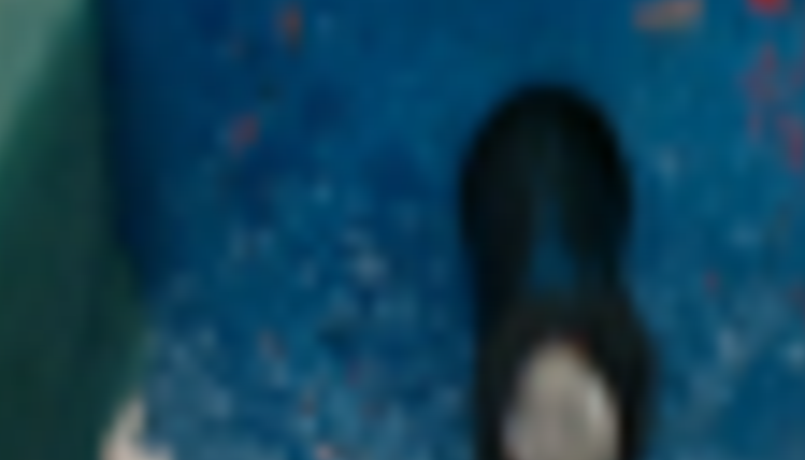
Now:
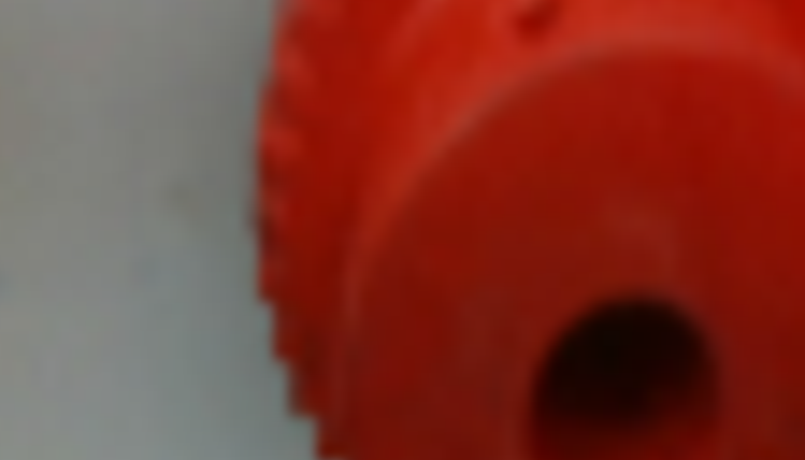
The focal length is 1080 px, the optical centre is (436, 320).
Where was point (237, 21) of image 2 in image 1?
out of view
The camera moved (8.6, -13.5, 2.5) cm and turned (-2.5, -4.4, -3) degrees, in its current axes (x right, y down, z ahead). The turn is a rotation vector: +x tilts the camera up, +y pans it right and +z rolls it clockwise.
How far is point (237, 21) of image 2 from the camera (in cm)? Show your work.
In image 1: out of view, so can't triangulate
Depth by eye ≈ 22.3 cm
